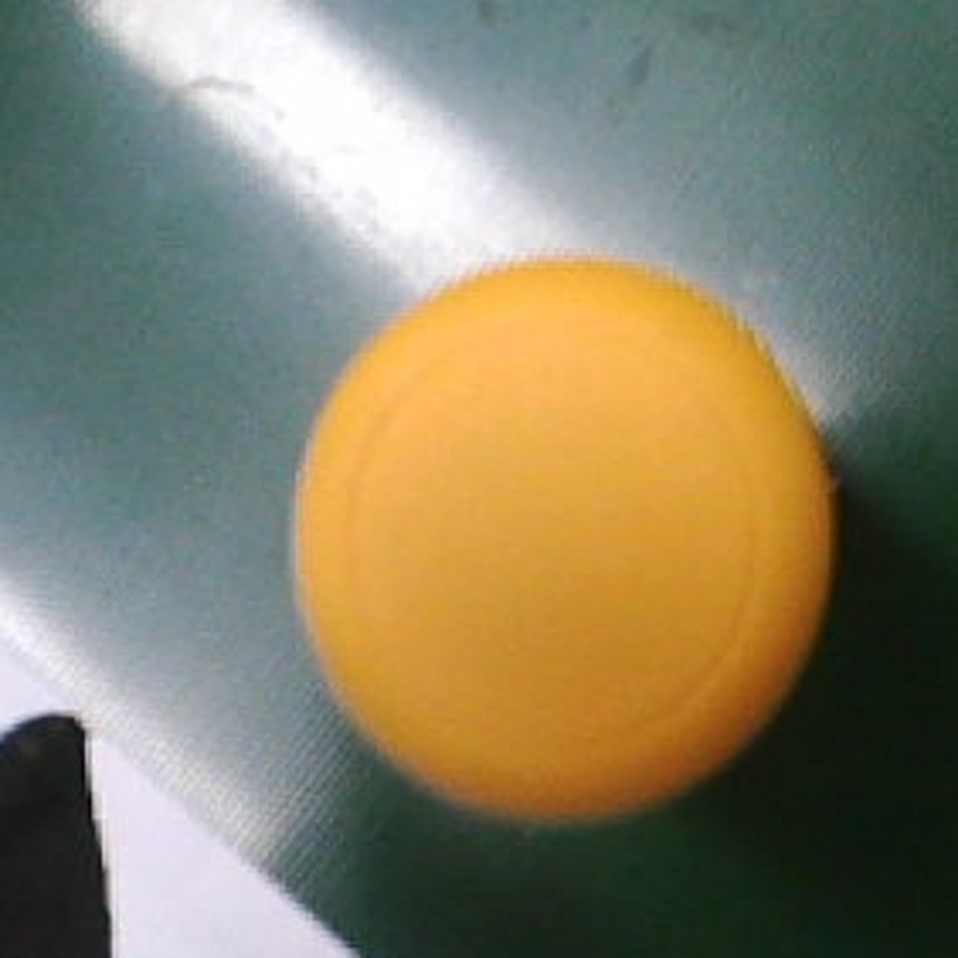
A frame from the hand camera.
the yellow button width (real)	3.8 cm
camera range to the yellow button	11.3 cm
